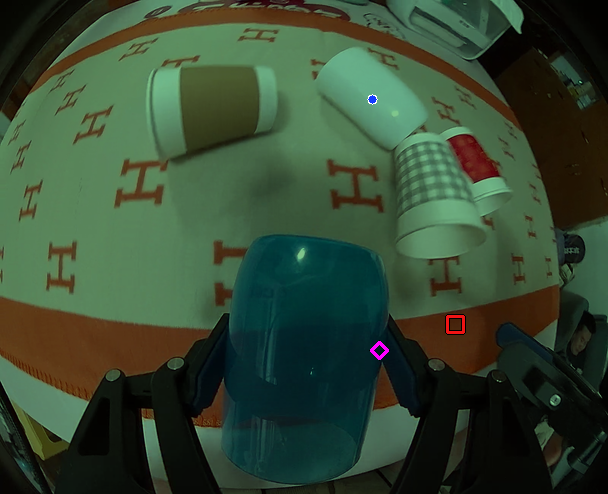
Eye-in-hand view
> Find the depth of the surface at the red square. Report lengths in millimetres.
~183 millimetres.
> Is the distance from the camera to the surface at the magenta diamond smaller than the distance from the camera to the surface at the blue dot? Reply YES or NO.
YES.
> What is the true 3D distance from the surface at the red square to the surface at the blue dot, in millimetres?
~213 millimetres.
